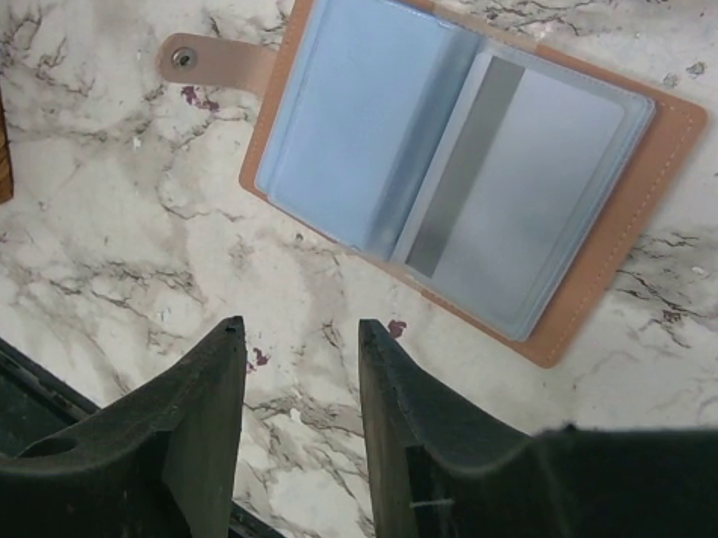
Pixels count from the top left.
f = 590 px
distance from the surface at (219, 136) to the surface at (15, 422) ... 29.5 cm
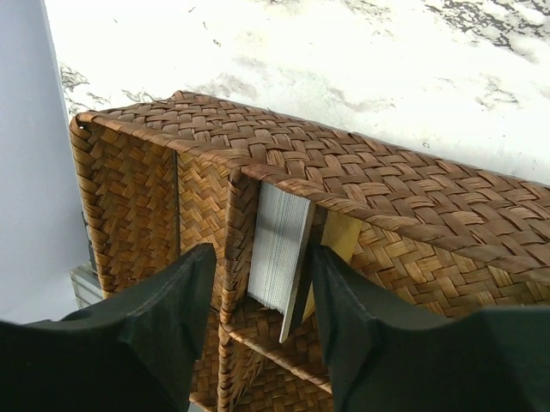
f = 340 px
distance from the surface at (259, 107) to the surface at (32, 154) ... 28.9 cm
